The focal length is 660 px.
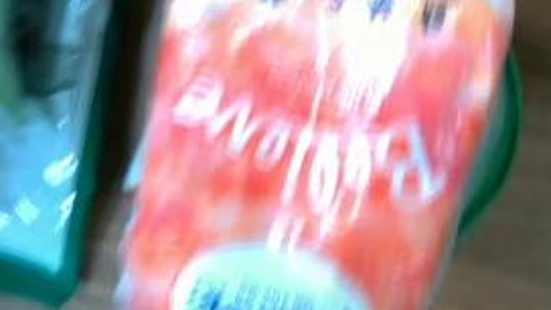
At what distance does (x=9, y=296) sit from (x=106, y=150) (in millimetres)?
75

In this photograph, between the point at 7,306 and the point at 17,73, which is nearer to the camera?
the point at 17,73

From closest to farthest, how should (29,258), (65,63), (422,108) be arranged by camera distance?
1. (422,108)
2. (65,63)
3. (29,258)

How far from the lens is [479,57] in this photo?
9.6cm

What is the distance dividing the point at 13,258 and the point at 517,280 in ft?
0.58

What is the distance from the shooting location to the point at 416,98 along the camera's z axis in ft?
0.33

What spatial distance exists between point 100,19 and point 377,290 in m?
0.14

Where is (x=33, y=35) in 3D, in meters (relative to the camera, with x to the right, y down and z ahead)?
(-0.075, -0.037, 0.219)

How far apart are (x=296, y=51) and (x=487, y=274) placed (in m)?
0.14

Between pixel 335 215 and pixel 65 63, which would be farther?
pixel 65 63

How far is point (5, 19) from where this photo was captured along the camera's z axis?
20.5 cm

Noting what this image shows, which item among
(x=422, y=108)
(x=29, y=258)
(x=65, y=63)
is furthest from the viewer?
(x=29, y=258)

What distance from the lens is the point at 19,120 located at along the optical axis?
216 millimetres

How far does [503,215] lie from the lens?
0.682 ft

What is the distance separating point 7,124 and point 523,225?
0.567ft

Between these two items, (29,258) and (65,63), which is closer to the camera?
(65,63)

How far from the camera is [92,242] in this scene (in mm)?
247

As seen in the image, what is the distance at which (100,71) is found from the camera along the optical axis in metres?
0.22

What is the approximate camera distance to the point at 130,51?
0.23m

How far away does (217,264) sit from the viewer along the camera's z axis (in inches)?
4.40

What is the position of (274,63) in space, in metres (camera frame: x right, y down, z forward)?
(0.000, -0.014, 0.105)

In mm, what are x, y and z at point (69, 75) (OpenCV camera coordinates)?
(-63, -24, 215)
